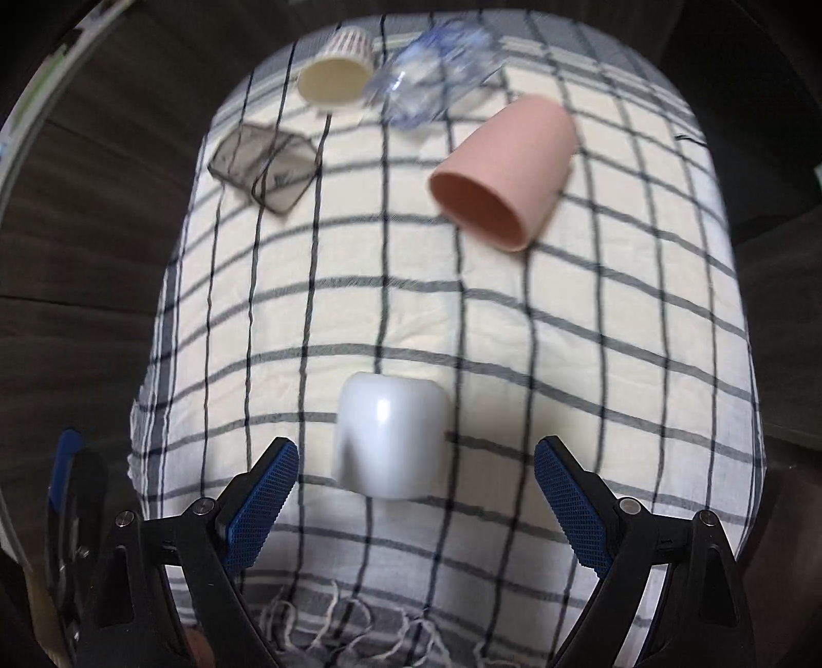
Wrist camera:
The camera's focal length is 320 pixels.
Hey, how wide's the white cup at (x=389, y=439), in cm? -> 6.2
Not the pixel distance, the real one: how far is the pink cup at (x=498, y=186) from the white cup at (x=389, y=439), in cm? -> 14.2
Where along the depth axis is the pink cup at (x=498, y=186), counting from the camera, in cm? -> 14.3
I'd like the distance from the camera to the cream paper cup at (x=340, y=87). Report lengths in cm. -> 20.5
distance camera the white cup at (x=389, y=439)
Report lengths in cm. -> 15.9
